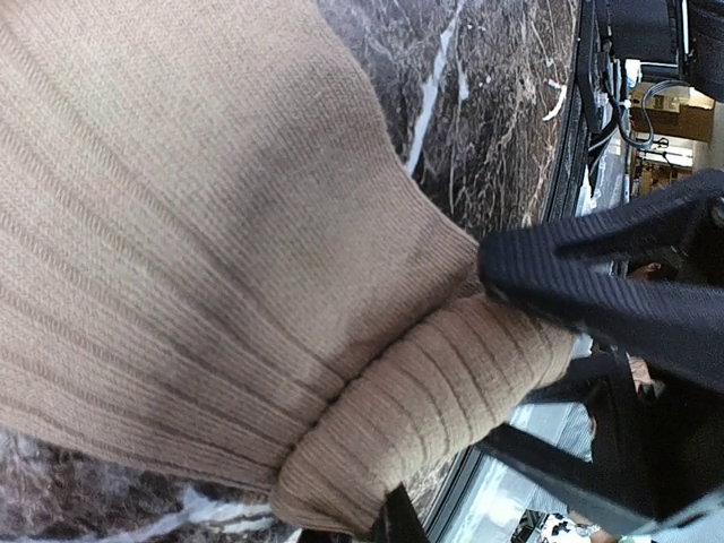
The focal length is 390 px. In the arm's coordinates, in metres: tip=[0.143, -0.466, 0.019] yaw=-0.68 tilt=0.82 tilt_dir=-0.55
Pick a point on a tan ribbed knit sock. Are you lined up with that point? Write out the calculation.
Tan ribbed knit sock: at (222, 242)
Going straight down, the gripper lands at: (348, 469)
Offset right in the image ≈ -0.025 m
Offset up in the image ≈ 0.067 m
Image right, in the arm's axes = (cos(yaw), sin(yaw)) = (cos(-0.68), sin(-0.68)) = (0.778, -0.629)
Image up, in the arm's axes = (-sin(yaw), cos(yaw)) = (0.629, 0.778)
Move = offset right · image right + offset up · image up = -0.025 · (0.778, -0.629) + 0.067 · (0.629, 0.778) = (0.023, 0.068) m
Goal = tip + move = (0.143, -0.466) + (0.023, 0.068) = (0.166, -0.398) m
Length of the move = √(0.023² + 0.068²) = 0.072 m
Lined up (within 0.02 m)? 0.072 ≥ 0.02, so no
